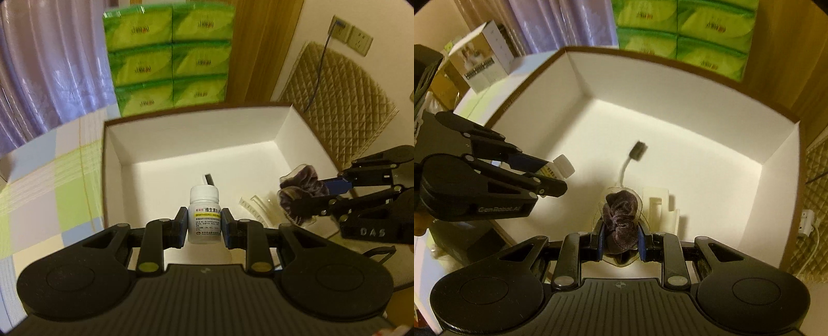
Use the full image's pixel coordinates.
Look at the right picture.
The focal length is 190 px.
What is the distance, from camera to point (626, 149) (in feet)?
0.935

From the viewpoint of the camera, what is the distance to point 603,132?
0.304 m

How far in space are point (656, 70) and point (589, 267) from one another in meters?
0.262

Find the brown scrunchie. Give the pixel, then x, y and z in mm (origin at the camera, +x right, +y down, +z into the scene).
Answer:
(621, 219), at (1, 27, 128)

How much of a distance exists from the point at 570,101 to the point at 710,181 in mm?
267

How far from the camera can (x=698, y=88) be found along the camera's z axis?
7.90 inches

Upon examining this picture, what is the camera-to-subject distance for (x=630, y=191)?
134mm

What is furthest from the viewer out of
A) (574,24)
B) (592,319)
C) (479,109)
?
(574,24)

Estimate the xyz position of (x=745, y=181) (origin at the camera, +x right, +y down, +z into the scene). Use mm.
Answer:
(179, 4, 236)

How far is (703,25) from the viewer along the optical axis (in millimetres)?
228

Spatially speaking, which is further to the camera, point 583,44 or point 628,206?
point 583,44

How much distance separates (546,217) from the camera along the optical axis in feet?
0.858

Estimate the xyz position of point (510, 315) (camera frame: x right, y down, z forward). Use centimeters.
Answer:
(-3.0, 3.7, 3.7)

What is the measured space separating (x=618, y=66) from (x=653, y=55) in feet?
0.191

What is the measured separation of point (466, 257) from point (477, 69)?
0.517 meters

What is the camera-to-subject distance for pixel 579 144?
0.989 feet

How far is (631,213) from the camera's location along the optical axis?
0.128m

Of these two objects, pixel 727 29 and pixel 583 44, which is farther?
pixel 583 44
